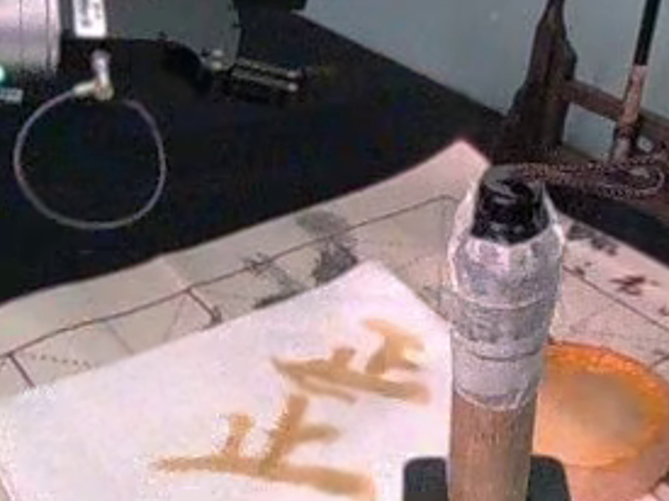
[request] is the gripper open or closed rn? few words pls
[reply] Looks closed on something
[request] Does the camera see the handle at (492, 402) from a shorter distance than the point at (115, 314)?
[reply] yes
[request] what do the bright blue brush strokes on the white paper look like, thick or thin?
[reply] The strokes on the white paper are thick, but they're yellowish-brown, not blue.
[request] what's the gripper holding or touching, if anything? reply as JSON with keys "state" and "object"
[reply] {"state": "holding", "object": "wooden rod with a taped, black-tipped end"}
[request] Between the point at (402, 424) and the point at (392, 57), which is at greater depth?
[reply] the point at (392, 57)
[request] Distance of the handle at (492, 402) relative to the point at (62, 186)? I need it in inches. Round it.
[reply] 22 in
